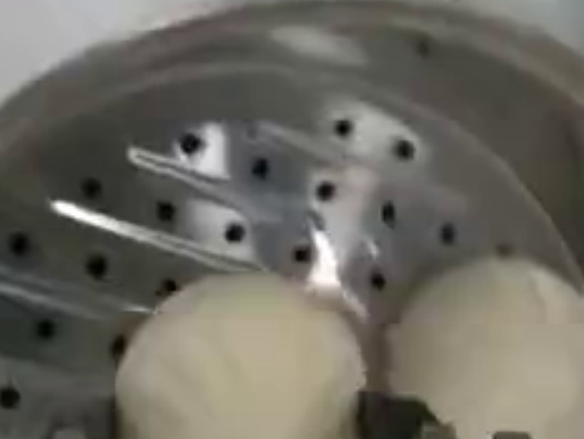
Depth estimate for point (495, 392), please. Close to 27 cm.
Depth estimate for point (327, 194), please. Close to 29 cm.
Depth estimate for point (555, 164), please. Close to 29 cm.
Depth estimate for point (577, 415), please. Close to 27 cm.
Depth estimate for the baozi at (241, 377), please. Close to 20 cm.
